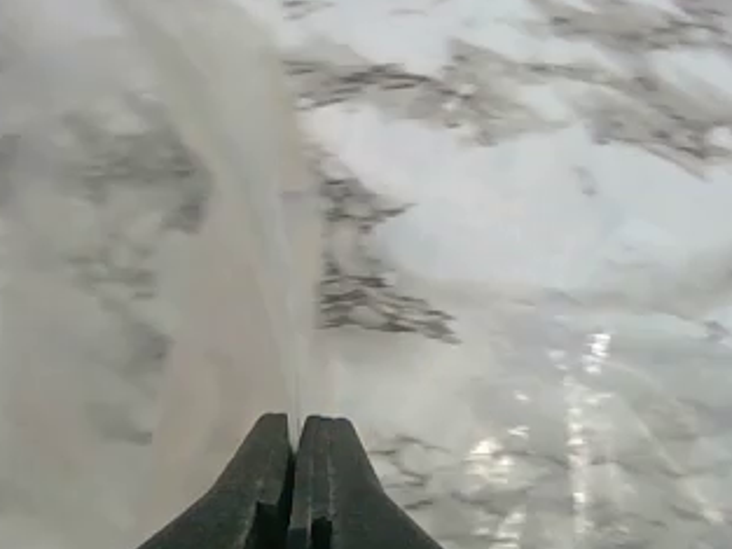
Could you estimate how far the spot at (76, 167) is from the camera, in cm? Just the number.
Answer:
37.6
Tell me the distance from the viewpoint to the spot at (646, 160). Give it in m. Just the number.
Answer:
0.379
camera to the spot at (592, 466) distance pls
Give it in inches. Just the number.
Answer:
14.3
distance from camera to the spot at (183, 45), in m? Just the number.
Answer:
0.383
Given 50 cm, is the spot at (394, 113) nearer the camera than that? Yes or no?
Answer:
Yes
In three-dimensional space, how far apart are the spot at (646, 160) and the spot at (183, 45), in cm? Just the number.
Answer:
19.5
